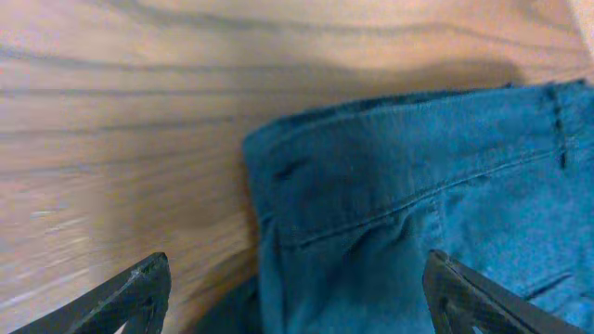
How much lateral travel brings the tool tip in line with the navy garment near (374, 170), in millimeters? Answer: 41 mm right
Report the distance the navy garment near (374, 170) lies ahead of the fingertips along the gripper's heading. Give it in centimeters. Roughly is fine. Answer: 7 cm
